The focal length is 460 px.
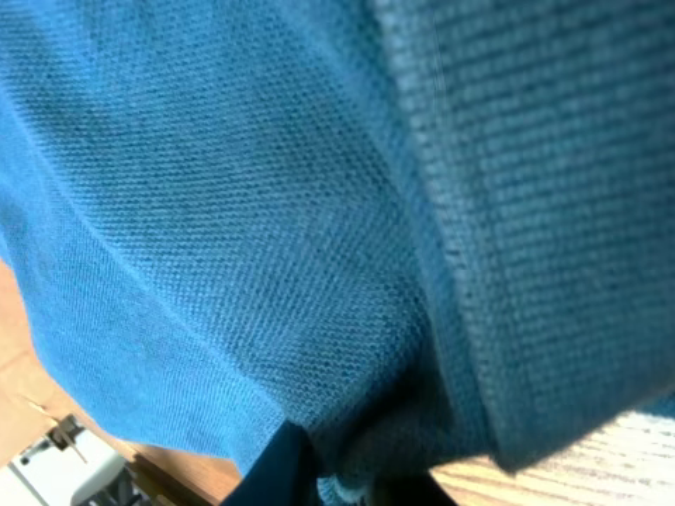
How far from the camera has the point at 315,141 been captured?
6.8 centimetres

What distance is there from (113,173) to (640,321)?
85 mm

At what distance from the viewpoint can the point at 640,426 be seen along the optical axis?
0.10m

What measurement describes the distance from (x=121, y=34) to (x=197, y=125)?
19 mm

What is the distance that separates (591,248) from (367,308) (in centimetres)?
3.4

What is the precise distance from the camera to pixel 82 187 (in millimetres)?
84

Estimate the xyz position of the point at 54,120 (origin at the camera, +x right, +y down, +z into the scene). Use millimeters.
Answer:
(-52, -24, 83)

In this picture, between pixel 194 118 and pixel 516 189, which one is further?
pixel 194 118

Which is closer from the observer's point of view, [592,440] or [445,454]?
[445,454]

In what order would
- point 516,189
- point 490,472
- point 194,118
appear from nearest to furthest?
point 516,189 → point 194,118 → point 490,472

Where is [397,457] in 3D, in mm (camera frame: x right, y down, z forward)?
(8, 29, 64)

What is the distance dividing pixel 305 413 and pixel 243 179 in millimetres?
41

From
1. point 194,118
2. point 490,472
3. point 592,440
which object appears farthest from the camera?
point 490,472

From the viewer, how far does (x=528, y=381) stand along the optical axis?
61 mm

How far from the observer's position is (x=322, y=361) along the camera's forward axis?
0.08 meters

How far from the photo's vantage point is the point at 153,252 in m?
0.08

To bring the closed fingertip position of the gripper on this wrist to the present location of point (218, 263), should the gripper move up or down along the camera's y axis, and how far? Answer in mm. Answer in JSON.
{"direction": "up", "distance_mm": 33}

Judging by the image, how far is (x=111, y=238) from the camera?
0.278 feet

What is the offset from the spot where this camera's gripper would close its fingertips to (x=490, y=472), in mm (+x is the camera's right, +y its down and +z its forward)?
(47, 34, 46)

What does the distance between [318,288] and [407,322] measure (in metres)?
0.01

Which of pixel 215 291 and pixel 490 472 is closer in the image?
pixel 215 291

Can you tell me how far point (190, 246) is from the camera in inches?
3.17

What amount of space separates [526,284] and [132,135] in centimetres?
6.8

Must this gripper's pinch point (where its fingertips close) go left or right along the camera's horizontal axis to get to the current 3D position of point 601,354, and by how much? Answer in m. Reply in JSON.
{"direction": "right", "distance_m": 0.033}

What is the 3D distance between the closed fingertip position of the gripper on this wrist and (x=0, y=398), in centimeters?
101.7

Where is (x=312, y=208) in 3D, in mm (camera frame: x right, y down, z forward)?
(-4, -7, 72)

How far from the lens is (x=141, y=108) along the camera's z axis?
0.254 ft
